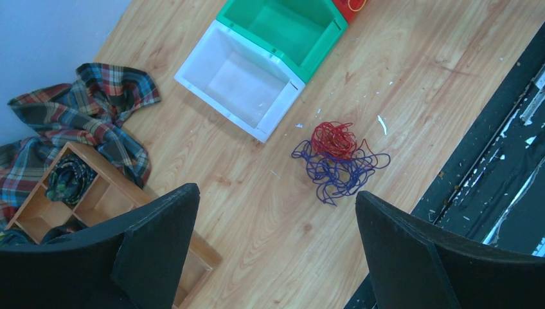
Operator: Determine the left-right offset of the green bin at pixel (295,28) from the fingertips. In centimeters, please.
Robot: It comes to 2.7 centimeters right.
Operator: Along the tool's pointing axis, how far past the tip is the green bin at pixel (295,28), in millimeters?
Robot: That'd be 426 millimeters.
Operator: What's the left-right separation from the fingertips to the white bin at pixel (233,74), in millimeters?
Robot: From here, 89 millimeters left.
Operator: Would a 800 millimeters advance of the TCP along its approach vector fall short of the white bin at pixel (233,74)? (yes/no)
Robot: no
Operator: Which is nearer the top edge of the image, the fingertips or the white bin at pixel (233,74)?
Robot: The white bin at pixel (233,74) is nearer the top of the image than the fingertips.
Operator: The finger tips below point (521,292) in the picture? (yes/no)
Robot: No.
